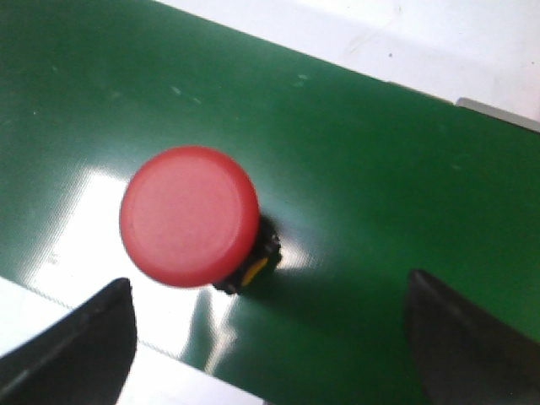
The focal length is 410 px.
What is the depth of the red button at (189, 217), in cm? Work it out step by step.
Real span ≈ 3.7 cm
Opposite edges: (189, 146), (189, 286)
Span in pixels = 286 - 146 = 140 px
Depth = focal length × real span / span in pixels = 410 × 3.7 / 140 = 10.8 cm
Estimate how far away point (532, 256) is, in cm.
17.6
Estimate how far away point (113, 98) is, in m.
0.200
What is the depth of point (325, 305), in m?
0.175
